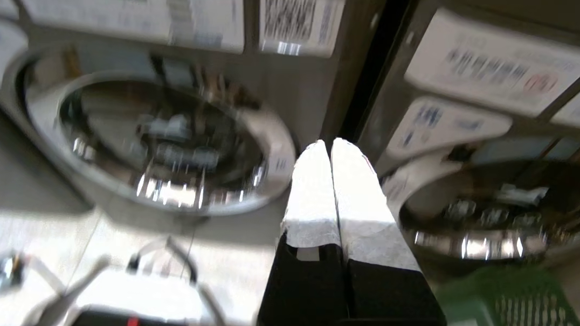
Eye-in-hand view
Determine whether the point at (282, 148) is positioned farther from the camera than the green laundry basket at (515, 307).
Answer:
no
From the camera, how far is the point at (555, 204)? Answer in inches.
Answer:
The camera is 27.1in from the point at (555, 204).
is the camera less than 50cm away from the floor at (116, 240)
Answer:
no
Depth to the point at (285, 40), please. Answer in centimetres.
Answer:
Maybe 46.4cm.
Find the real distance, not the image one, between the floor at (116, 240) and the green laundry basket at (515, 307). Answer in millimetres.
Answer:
Around 1300mm.
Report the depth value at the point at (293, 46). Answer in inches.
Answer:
18.5in.
